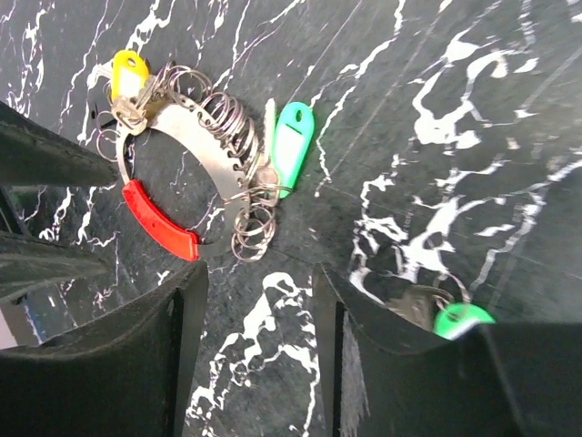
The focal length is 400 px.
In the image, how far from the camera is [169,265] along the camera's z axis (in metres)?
0.259

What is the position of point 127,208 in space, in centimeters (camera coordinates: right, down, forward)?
(-11.8, -0.8, 28.1)

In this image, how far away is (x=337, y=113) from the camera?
182mm

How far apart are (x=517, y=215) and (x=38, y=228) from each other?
0.392m

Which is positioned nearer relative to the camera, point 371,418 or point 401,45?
point 371,418

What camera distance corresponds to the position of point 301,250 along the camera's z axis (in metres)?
0.200

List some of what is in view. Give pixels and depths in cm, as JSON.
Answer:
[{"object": "red segment", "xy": [161, 224], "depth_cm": 25.0}]

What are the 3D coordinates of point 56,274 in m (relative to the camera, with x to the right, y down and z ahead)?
(-0.097, 0.023, 0.159)

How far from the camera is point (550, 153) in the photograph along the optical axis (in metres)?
0.139

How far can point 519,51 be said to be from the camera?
14.1 cm

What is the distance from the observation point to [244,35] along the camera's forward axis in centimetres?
20.8

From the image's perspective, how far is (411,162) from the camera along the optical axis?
0.543 ft

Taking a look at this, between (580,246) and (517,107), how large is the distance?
2.06 inches

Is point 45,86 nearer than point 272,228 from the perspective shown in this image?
No

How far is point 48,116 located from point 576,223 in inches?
14.94

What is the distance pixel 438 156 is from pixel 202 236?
0.470 ft

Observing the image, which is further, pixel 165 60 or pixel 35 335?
pixel 35 335

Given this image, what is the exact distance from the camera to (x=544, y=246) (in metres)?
0.142
